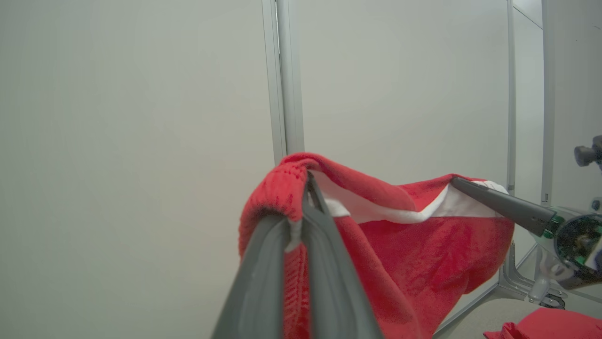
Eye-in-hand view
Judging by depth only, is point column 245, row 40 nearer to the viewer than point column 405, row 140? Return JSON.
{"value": true}

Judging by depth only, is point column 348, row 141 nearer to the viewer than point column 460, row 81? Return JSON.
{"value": true}

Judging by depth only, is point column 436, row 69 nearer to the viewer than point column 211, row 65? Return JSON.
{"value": false}

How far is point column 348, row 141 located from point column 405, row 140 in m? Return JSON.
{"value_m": 0.190}

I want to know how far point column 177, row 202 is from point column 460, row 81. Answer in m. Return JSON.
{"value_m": 0.844}

